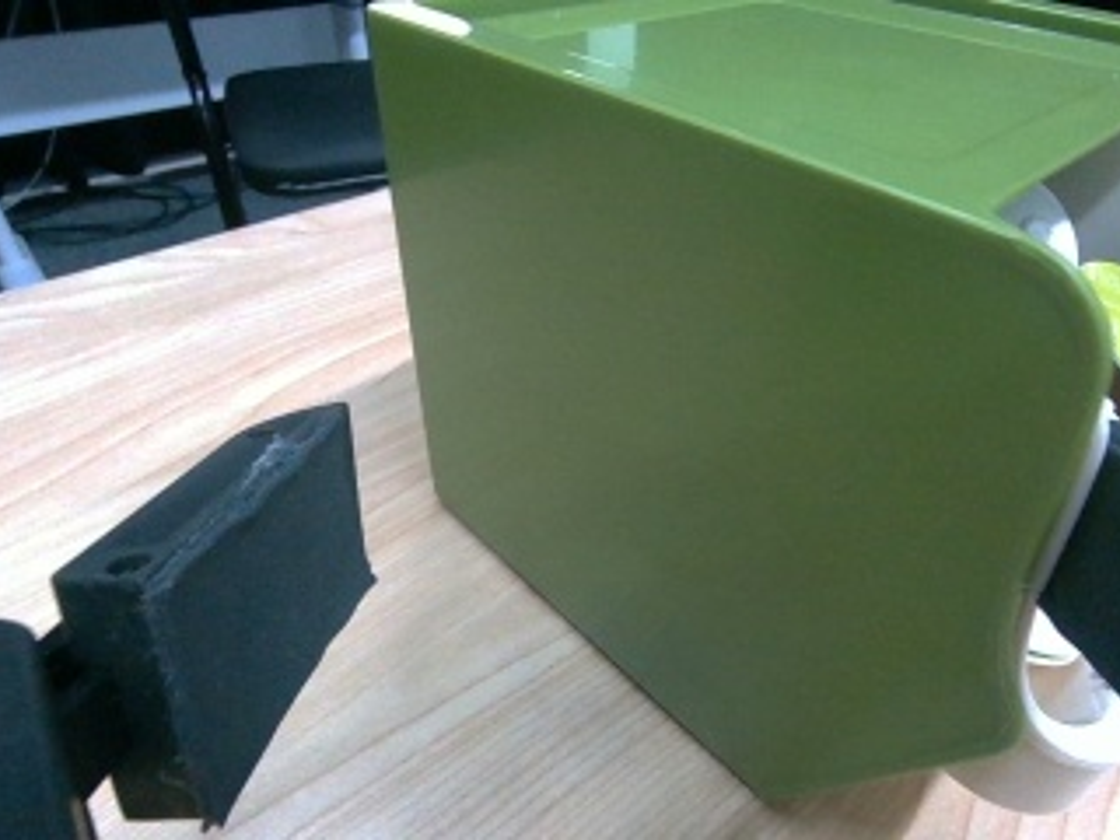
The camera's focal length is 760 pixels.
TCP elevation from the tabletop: 83 millimetres
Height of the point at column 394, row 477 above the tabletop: 0 millimetres
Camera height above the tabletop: 161 millimetres
